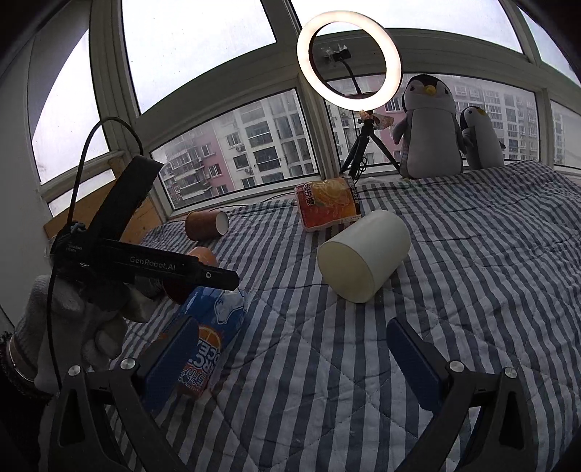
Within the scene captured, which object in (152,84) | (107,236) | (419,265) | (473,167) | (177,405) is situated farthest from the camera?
(152,84)

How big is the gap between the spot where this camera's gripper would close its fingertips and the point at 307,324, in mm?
102

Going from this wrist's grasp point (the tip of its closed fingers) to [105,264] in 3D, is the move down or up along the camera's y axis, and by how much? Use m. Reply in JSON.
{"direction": "up", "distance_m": 0.028}

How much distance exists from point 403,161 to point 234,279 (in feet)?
1.738

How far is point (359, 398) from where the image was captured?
0.140 meters

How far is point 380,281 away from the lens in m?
0.201

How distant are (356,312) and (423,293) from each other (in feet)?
0.249

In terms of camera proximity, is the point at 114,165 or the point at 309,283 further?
the point at 114,165

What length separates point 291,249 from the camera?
1.173 ft

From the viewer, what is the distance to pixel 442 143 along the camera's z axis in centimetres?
40.8

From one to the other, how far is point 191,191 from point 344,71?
69.9 centimetres

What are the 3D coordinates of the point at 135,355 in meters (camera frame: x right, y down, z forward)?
(-0.215, 0.143, 0.231)

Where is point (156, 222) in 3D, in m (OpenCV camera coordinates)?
(-0.549, -0.121, 0.793)

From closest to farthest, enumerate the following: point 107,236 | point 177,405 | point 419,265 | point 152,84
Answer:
point 107,236, point 177,405, point 419,265, point 152,84

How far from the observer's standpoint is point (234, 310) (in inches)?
8.48

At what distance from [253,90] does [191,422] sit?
2.354ft

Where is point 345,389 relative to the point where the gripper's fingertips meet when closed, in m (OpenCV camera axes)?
(0.043, 0.073, 0.022)

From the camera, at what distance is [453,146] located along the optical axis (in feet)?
1.325

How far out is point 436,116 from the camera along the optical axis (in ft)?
1.252

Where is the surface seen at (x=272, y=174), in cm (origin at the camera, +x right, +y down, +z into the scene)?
(-6.3, -25.9, 71.5)

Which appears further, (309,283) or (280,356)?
(309,283)

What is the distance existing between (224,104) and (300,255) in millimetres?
550

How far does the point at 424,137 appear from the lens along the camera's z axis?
423mm

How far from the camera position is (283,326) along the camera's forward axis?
0.228m

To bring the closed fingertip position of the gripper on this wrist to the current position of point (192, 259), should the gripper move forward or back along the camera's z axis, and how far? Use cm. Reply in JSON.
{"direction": "forward", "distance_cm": 2.4}

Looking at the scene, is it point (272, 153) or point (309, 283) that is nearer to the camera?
point (309, 283)

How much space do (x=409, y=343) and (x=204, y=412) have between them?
0.606 feet
